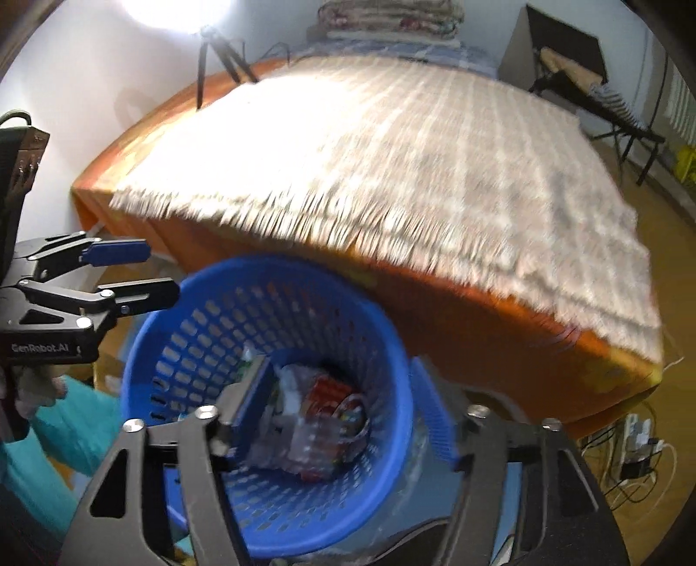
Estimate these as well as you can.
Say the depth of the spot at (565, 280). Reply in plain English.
In this image, the depth of the spot at (565, 280) is roughly 13.9cm.
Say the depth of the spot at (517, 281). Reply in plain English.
In this image, the depth of the spot at (517, 281) is roughly 14.1cm.
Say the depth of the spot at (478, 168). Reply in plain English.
In this image, the depth of the spot at (478, 168) is roughly 19.0cm.
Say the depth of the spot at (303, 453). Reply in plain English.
In this image, the depth of the spot at (303, 453) is roughly 30.4cm.
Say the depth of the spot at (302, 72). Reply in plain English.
In this image, the depth of the spot at (302, 72) is roughly 38.1cm.
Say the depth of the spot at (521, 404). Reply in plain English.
In this image, the depth of the spot at (521, 404) is roughly 22.6cm.
